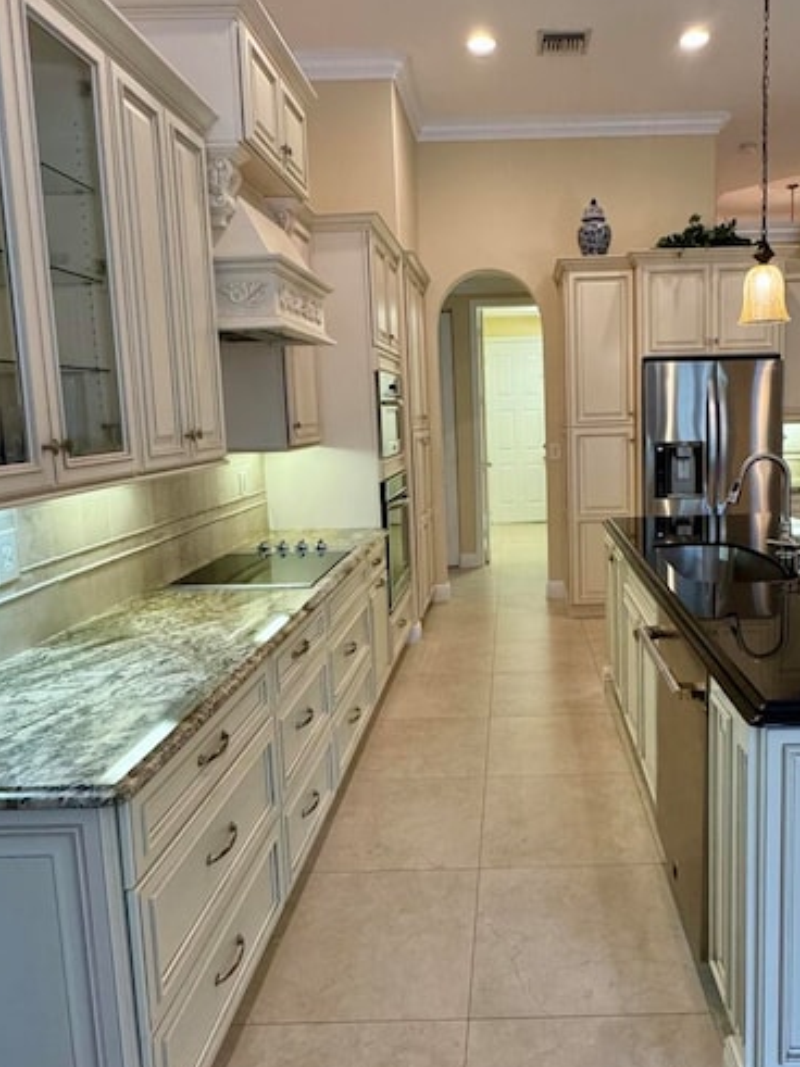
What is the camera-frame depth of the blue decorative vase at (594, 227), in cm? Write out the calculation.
Edges: (594, 198), (594, 257)
Physical size across the view ~ 39.7 cm
Size in the image = 257 - 198 = 59 px
Focal length ~ 760 px
Depth = focal length * physical size / size in the image = 760 * 39.7 / 59 = 511.4 cm
